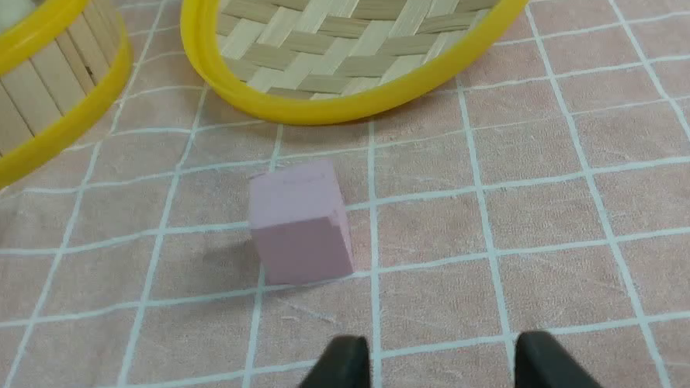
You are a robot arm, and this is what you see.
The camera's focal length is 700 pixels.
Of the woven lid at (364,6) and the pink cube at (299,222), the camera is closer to the pink cube.
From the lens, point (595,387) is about 91 mm away.
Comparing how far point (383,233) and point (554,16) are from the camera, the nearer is point (383,233).
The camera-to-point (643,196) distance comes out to 284 mm.
